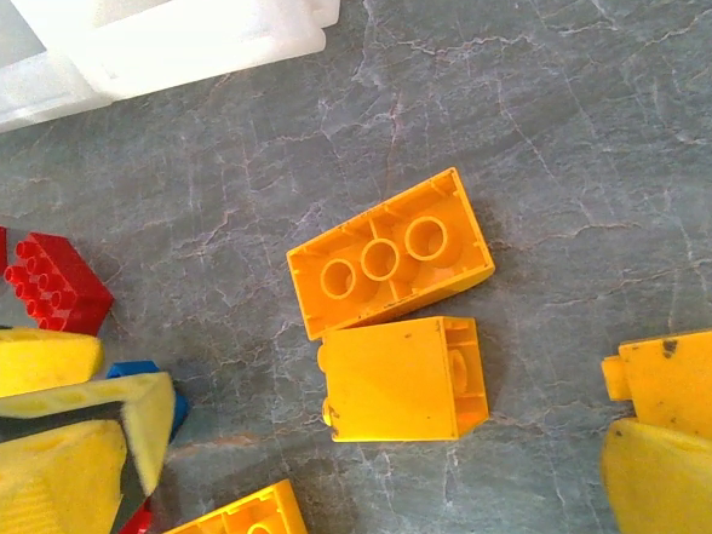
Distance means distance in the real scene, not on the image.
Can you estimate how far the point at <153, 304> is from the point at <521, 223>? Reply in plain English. The direct distance between the point at <521, 223> and the point at <153, 304> works out to 6.9 inches.
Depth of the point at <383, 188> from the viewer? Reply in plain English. The camera's distance to the point at <383, 188> comes out to 6.8 inches.
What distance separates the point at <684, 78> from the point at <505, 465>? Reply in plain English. The straight-line distance between the point at <684, 78> and the point at <505, 465> is 4.8 inches.
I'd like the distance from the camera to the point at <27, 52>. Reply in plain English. In this image, the depth of the point at <27, 52> is roughly 11.4 inches.
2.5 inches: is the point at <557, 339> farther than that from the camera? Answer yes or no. yes
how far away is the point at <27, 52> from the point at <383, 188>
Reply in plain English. The segment joining the point at <383, 188> and the point at <27, 52> has a length of 10.3 inches.
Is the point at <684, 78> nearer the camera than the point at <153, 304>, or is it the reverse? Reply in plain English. In the depth comparison of the point at <684, 78> and the point at <153, 304>, the closer one is the point at <684, 78>.
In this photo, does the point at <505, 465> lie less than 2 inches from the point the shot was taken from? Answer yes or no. no
